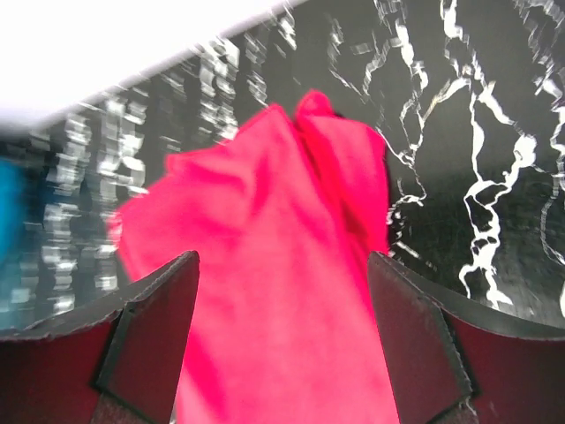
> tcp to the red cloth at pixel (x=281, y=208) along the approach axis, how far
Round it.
3 in ahead.
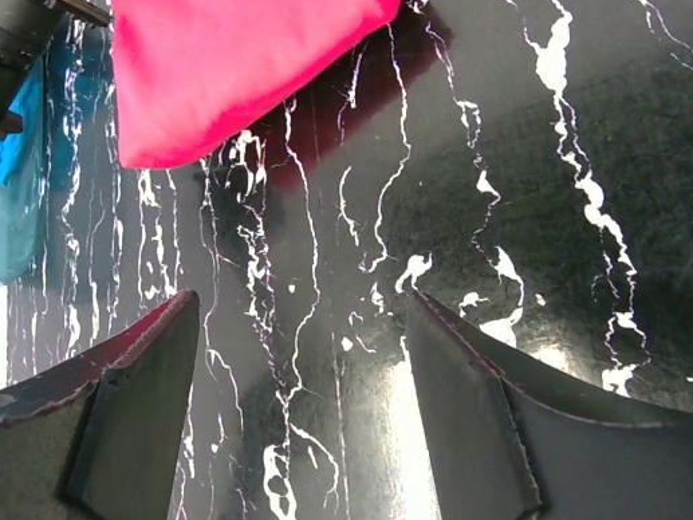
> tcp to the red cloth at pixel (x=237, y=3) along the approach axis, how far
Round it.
7 in ahead.
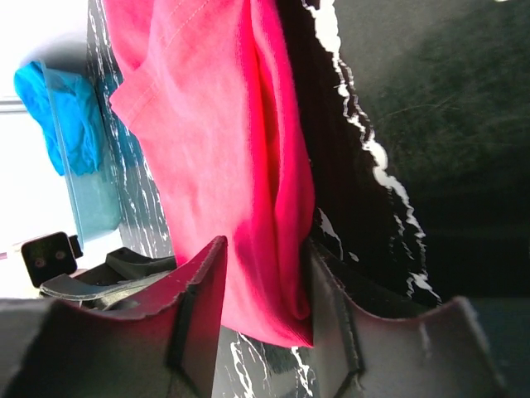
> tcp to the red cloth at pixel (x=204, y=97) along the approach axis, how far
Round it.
2 in ahead.
